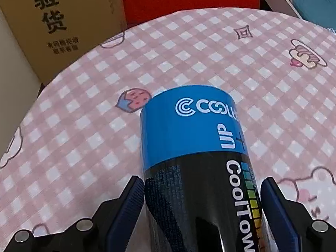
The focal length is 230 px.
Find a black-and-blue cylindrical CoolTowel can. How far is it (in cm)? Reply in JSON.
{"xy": [202, 191], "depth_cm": 9.6}
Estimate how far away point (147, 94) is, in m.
0.205
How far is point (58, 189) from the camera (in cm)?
15.3
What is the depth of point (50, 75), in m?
0.920
